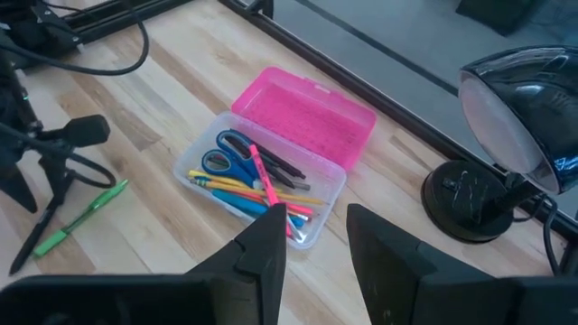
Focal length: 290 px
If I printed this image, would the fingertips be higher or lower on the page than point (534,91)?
The fingertips are lower in the image.
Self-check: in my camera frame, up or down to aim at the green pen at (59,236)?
Camera frame says down.
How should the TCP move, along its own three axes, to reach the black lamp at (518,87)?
It's 0.157 metres right, 0.034 metres up and 0.124 metres forward in the gripper's frame.
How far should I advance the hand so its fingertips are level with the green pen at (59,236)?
0.215 metres more.
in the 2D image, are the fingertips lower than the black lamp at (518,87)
Yes.
